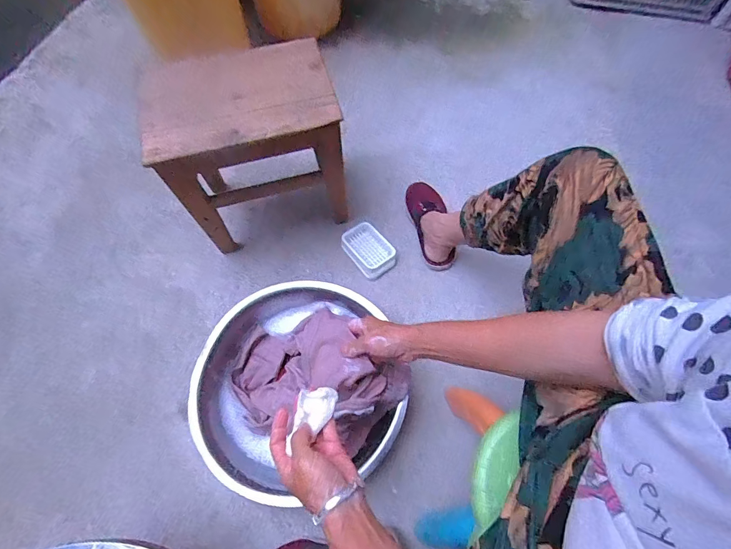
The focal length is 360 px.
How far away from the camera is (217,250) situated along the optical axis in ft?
2.746

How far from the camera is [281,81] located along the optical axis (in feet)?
2.045

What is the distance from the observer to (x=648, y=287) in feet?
1.253

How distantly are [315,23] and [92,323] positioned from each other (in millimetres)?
1059

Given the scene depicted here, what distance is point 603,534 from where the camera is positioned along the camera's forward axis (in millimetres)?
243

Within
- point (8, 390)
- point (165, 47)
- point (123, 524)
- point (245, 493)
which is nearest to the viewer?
point (245, 493)

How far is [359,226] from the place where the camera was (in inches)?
33.23

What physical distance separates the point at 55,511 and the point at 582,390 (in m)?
0.851

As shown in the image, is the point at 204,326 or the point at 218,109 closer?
the point at 218,109

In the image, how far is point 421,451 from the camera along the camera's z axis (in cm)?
67.8

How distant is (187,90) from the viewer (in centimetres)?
60.3

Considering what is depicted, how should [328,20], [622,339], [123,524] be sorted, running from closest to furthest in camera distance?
[622,339] < [123,524] < [328,20]

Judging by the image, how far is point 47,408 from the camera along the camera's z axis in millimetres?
696

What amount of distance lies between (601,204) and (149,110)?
0.667 m

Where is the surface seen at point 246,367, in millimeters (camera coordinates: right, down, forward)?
(-233, 183, 708)

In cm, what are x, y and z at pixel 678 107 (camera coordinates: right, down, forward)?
(94.6, -50.5, 109.2)

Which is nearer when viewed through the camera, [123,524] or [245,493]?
[245,493]

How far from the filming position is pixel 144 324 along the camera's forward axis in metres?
0.762

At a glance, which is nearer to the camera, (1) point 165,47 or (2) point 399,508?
(2) point 399,508

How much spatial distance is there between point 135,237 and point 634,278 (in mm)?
959

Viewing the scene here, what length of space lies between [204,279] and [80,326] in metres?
0.263

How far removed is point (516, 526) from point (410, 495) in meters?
0.382

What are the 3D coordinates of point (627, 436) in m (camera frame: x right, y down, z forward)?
(0.187, 0.115, 0.257)
